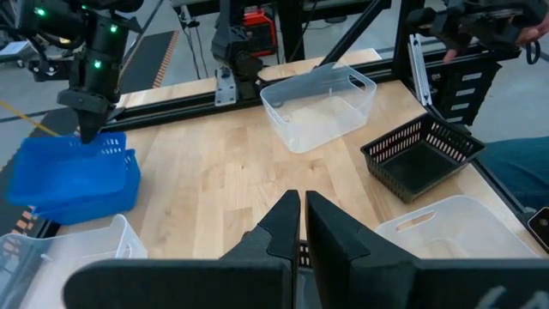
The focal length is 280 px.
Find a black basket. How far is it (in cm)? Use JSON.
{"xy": [414, 157], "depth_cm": 47.9}
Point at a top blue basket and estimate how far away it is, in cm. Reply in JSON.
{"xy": [67, 171], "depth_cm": 51.1}
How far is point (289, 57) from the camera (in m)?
0.884
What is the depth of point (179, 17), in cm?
96.0
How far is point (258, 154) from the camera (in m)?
0.543
